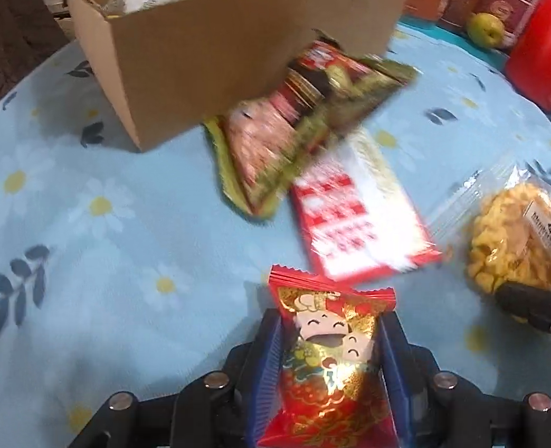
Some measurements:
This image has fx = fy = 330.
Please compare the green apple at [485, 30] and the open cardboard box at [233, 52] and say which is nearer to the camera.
the open cardboard box

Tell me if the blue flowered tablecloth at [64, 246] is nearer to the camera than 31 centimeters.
yep

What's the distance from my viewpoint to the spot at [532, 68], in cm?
24.5 centimeters

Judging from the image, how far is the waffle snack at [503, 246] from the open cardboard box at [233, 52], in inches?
6.9 inches

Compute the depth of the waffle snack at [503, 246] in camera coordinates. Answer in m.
0.133 meters

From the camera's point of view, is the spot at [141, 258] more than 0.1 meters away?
yep

